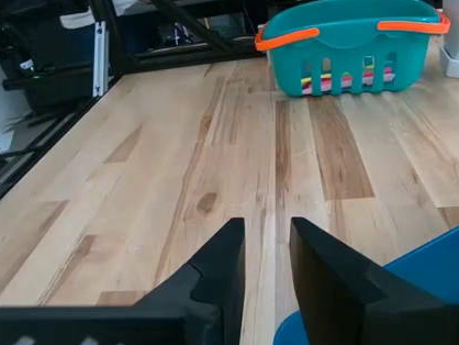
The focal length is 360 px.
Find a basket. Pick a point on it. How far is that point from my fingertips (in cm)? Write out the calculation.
Where the fingertips would meet: at (271, 231), depth ~ 10.9 cm
Basket: at (336, 39), depth ~ 44.0 cm
Ahead = object depth - fingertip depth = 44.0 - 10.9 = 33.1 cm
Right of the fingertips ~ 11.2 cm
Down from the fingertips ~ -18.1 cm
Distance = sqrt(ahead**2 + right**2 + down**2) = sqrt(33.1**2 + 11.2**2 + (-18.1)**2) = 39.4 cm
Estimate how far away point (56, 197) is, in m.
0.39
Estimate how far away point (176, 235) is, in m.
0.31
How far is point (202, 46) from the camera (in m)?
0.74
